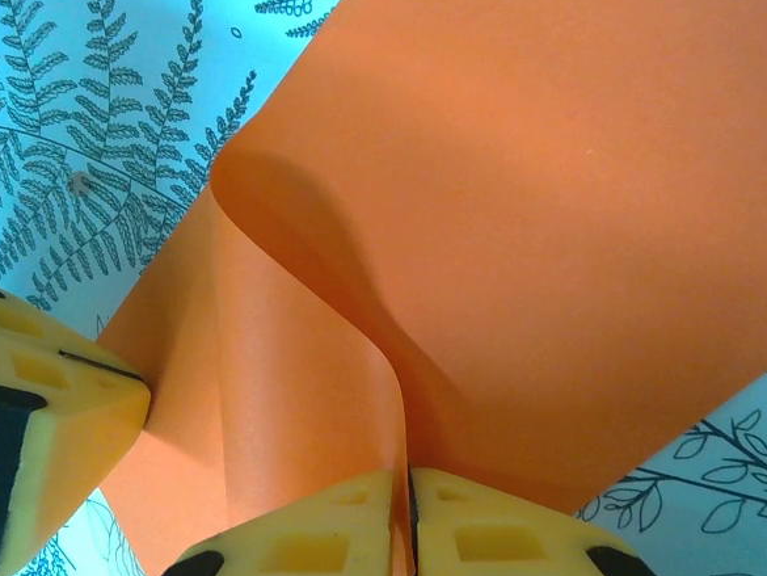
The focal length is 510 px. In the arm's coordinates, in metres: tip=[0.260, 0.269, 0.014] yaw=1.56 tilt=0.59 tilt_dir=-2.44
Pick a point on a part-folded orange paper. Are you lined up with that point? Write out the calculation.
Part-folded orange paper: at (506, 223)
Spot straight below the gripper: (408, 485)
Gap right in the picture: about 0.019 m
Gap up in the picture: about 0.048 m
Picture right, in the arm's axes = (cos(yaw), sin(yaw)) = (cos(1.56), sin(1.56)) = (0.011, 1.000)
Picture up, in the arm's axes = (-sin(yaw), cos(yaw)) = (-1.000, 0.011)
Move = gap right * picture right + gap up * picture up = 0.019 * (0.011, 1.000) + 0.048 * (-1.000, 0.011) = (-0.048, 0.020) m
New position = tip + move = (0.260, 0.269) + (-0.048, 0.020) = (0.212, 0.289) m
Length of the move = sqrt((-0.048)^2 + 0.020^2) = 0.052 m
Lined up (within 0.02 m)? 0.052 >= 0.02, so no
